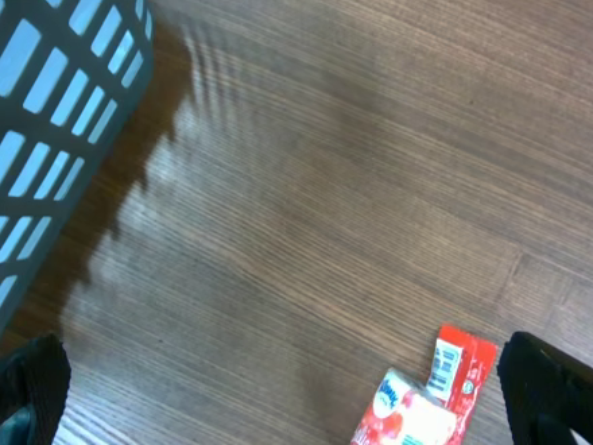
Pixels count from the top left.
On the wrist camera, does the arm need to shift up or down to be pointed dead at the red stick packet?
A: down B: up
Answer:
A: down
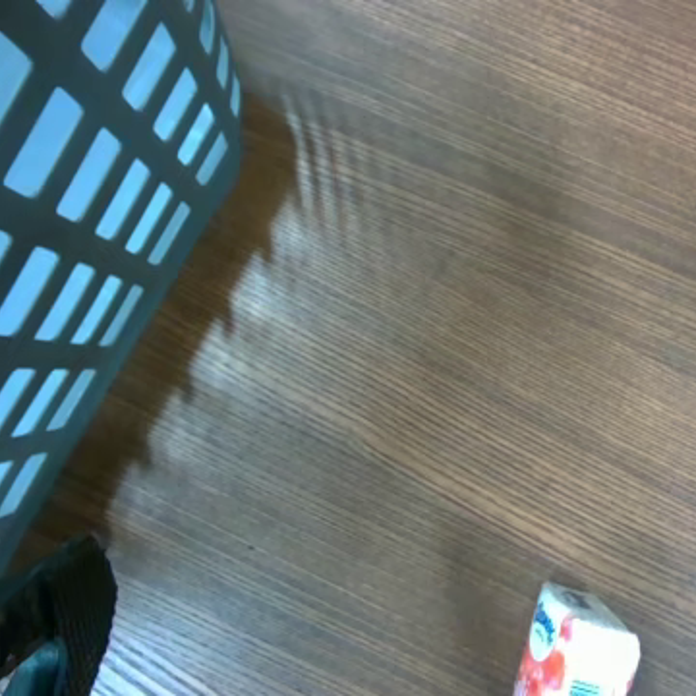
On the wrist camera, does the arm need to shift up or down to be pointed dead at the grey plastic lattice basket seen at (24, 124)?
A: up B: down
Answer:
A: up
